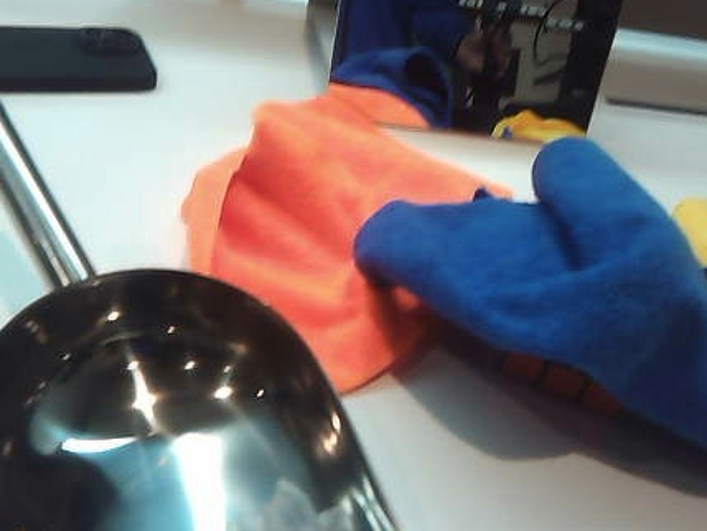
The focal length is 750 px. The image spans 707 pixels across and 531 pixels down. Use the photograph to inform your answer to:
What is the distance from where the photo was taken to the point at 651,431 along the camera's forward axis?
0.343m

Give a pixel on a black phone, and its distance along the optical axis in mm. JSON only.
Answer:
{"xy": [22, 55], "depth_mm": 491}

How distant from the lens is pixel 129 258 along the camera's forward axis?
1.204 ft

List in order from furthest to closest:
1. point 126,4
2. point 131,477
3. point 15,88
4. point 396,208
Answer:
point 126,4 > point 15,88 > point 396,208 > point 131,477

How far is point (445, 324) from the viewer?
1.216 feet

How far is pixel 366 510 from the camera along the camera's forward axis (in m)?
0.246

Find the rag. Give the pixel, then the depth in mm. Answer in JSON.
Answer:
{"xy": [613, 302], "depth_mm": 273}

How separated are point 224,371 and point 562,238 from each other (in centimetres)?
15.8

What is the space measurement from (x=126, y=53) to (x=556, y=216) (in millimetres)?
335

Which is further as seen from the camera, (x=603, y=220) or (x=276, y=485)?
(x=603, y=220)

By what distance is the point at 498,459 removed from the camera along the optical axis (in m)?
0.313

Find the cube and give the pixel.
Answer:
[547, 375]

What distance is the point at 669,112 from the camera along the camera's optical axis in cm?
65.4

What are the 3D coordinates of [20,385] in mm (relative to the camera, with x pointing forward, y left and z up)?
(236, 106, -38)

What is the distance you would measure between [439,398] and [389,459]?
44 mm

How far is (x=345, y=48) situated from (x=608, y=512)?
0.343 metres

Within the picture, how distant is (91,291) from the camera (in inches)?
10.09

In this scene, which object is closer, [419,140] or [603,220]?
[603,220]

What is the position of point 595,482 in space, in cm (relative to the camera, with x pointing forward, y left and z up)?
(31.4, -10.0, -9.0)

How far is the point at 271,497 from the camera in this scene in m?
0.240
